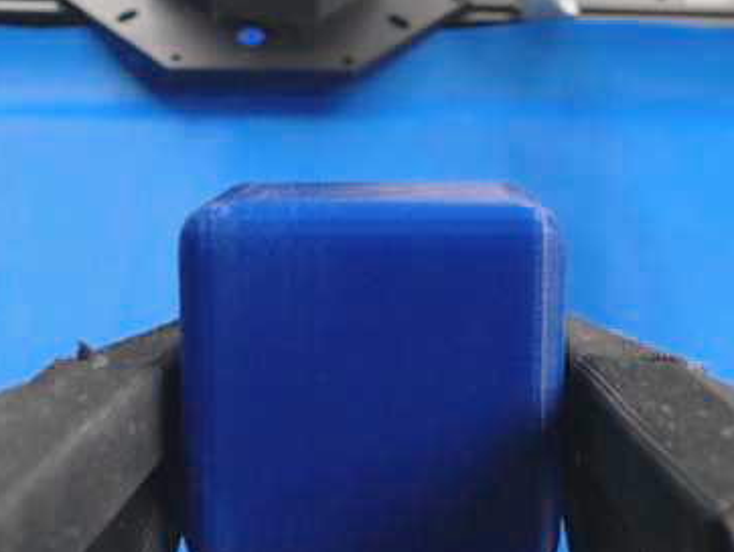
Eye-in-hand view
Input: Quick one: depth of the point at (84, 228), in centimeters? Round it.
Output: 54 cm
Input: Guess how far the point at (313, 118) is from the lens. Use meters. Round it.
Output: 0.59 m
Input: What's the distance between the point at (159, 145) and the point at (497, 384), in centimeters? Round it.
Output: 45 cm
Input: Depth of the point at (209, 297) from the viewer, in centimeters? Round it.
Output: 14 cm
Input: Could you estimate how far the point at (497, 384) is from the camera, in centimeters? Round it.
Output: 14 cm
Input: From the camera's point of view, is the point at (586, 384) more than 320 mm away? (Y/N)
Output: N
